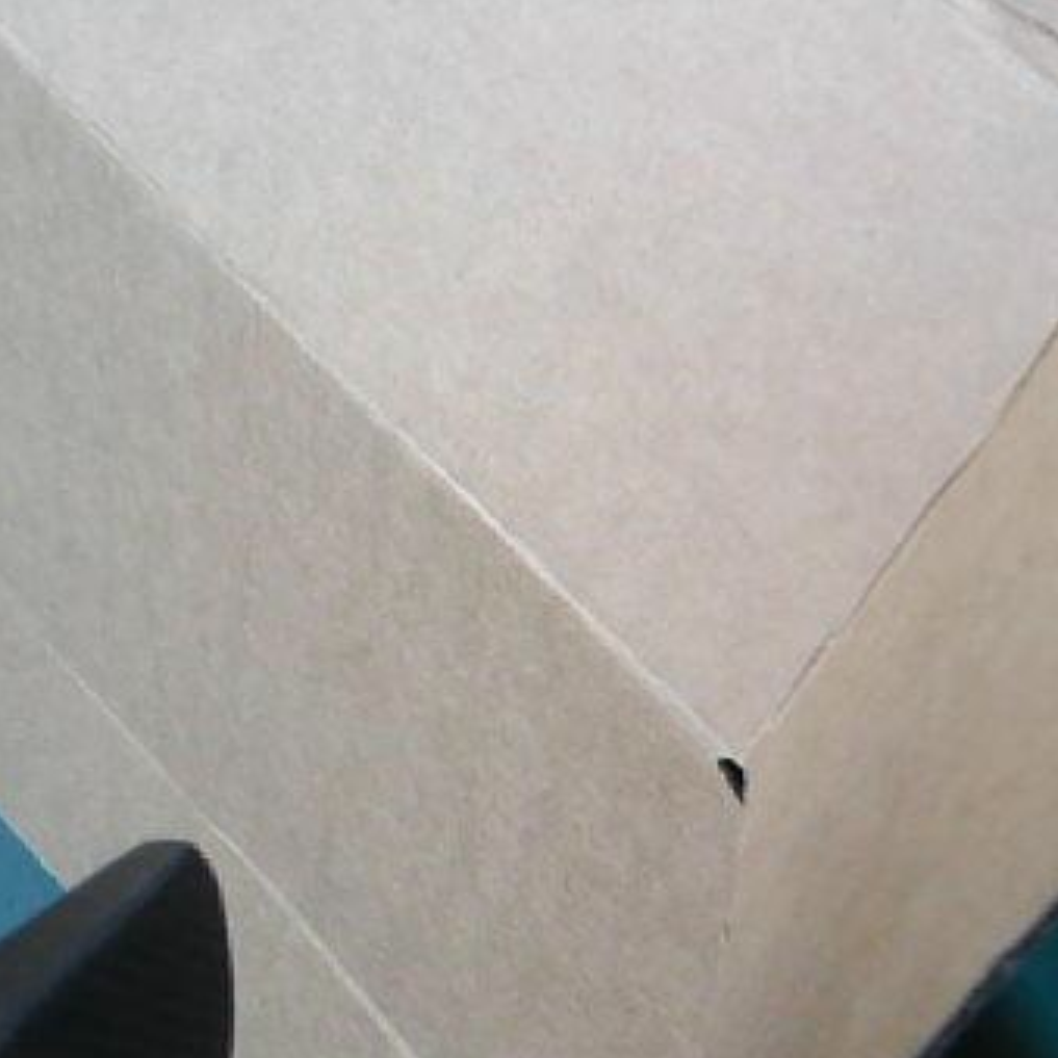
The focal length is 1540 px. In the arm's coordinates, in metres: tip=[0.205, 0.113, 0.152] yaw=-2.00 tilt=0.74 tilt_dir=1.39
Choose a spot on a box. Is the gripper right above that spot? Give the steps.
Box: pixel (500, 244)
Where the gripper would land: (863, 844)
Error right in the picture ≈ -0.102 m
Error up in the picture ≈ 0.017 m
Picture right, in the arm's axes = (cos(yaw), sin(yaw)) = (cos(-2.00), sin(-2.00)) = (-0.416, -0.909)
Picture up, in the arm's axes = (-sin(yaw), cos(yaw)) = (0.909, -0.416)
Move = error right · picture right + error up · picture up = -0.102 · (-0.416, -0.909) + 0.017 · (0.909, -0.416) = (0.058, 0.086) m
New position = tip + move = (0.205, 0.113) + (0.058, 0.086) = (0.263, 0.199) m
Length of the move = √(0.058² + 0.086²) = 0.104 m
Lined up (within 0.02 m)? 0.104 ≥ 0.02, so no
